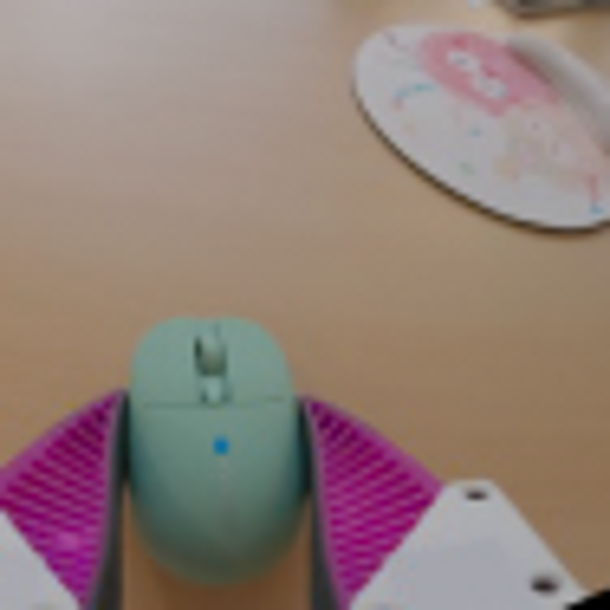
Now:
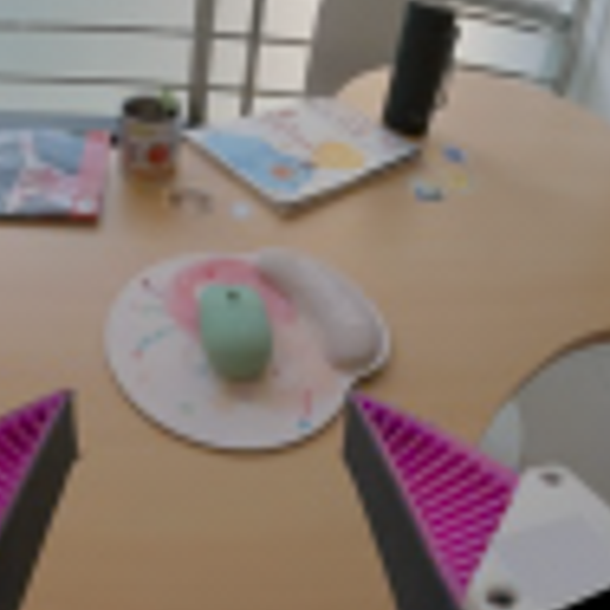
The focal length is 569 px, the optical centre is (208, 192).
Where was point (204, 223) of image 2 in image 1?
[437, 5]
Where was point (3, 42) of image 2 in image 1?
out of view
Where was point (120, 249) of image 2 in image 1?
[352, 10]
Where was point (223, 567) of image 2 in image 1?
[539, 370]
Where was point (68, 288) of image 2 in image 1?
[296, 35]
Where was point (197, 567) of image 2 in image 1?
[509, 368]
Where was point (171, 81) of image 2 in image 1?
out of view
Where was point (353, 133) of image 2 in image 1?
out of view
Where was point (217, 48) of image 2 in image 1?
out of view
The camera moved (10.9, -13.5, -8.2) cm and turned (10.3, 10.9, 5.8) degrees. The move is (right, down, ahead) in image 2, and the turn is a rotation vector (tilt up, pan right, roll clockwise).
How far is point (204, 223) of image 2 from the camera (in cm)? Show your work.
Same point in image 1: (437, 5)
Lens distortion: too large to triangulate
Estimated depth ≈ 62.6 cm
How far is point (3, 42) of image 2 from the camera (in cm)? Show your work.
Same point in image 1: out of view, so can't triangulate
Estimated depth ≈ 201.4 cm
